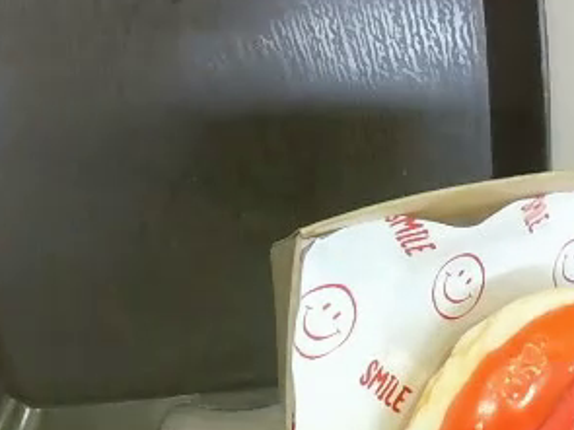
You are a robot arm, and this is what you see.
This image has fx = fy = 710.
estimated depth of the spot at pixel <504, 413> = 15.0cm
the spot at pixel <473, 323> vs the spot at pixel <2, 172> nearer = the spot at pixel <473, 323>
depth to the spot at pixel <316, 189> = 30.9cm
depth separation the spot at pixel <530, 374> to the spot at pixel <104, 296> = 16.7cm
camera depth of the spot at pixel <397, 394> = 15.5cm
